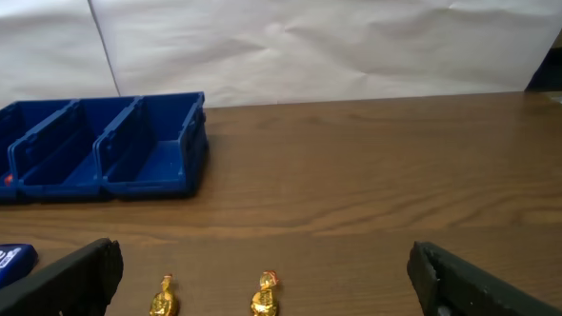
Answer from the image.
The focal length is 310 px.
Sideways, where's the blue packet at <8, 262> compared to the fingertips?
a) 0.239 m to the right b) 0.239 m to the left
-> b
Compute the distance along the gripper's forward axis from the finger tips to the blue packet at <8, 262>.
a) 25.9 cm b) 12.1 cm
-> b
